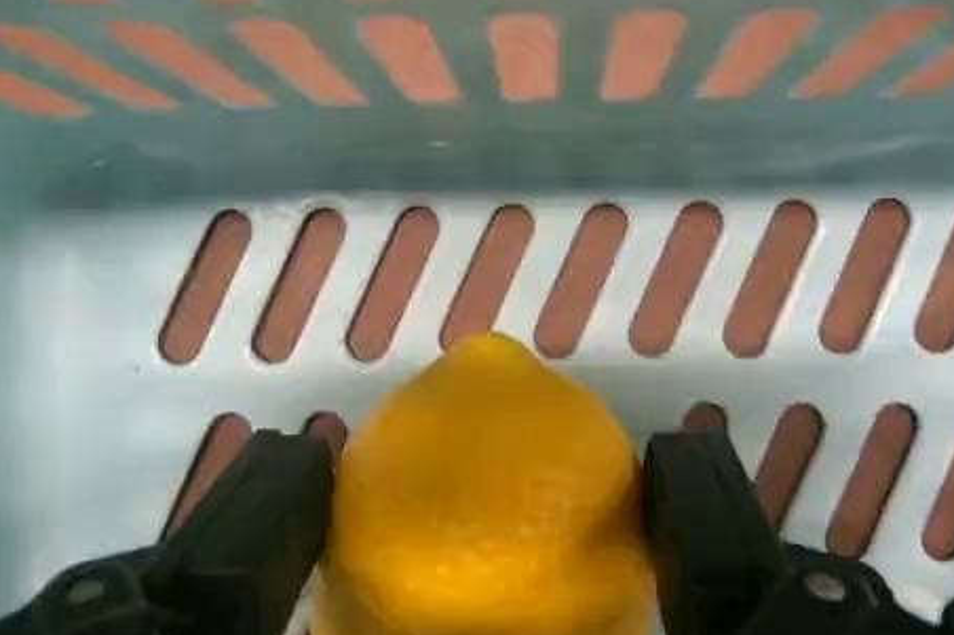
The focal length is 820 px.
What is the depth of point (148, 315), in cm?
18.9
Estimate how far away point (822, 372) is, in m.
0.186
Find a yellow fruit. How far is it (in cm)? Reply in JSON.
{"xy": [486, 568], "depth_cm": 11.8}
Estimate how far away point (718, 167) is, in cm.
18.9
